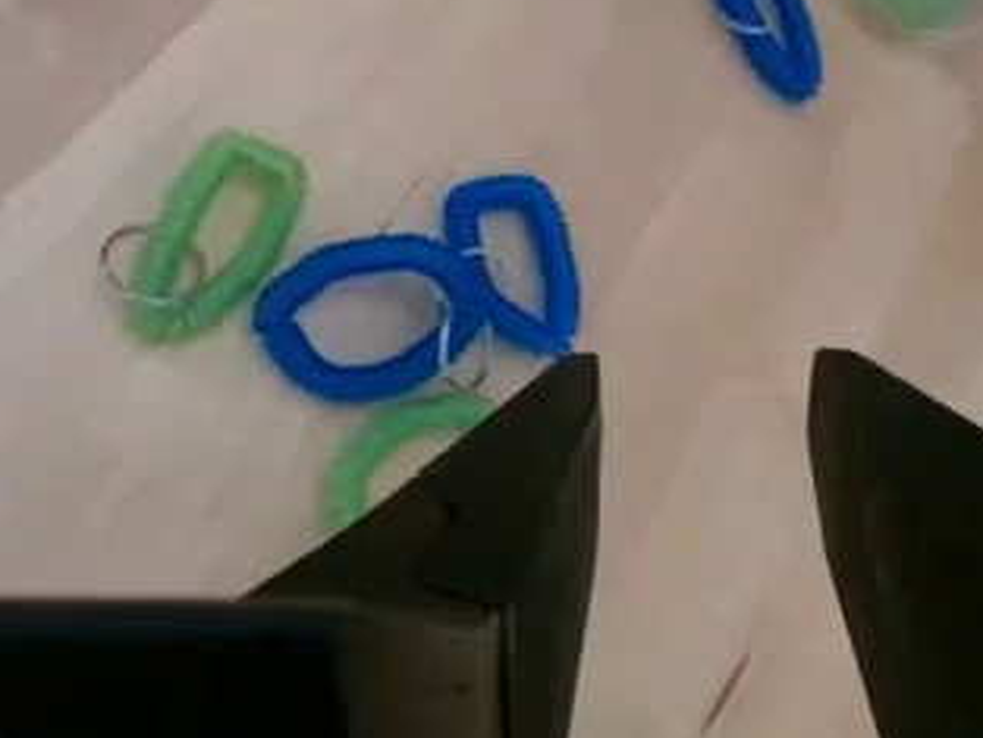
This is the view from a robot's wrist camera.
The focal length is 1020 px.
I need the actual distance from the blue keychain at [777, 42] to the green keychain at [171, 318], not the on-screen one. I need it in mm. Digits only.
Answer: 227
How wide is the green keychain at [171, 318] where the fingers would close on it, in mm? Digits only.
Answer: 29
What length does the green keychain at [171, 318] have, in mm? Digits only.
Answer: 59
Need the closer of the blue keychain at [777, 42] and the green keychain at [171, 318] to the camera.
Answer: green keychain
